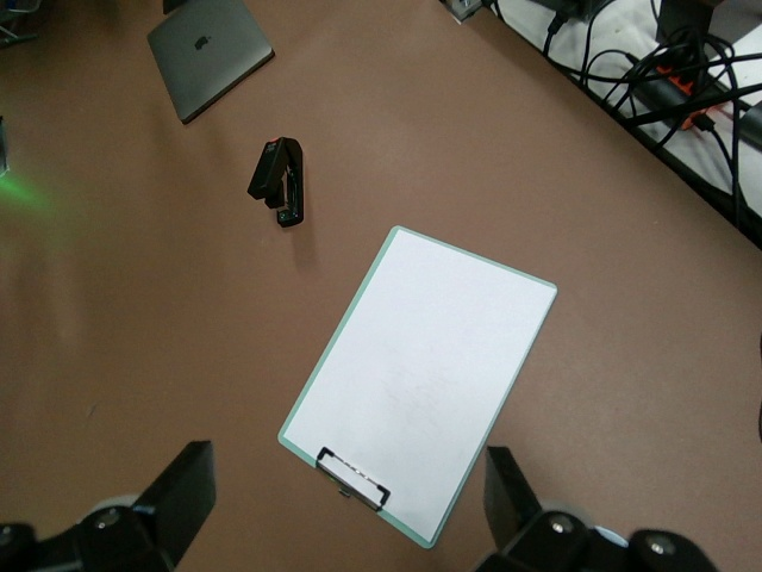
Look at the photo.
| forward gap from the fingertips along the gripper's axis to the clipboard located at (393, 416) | 34 centimeters |
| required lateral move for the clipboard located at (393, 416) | right |
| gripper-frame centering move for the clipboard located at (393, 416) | 2 centimeters to the right, 13 centimeters down |
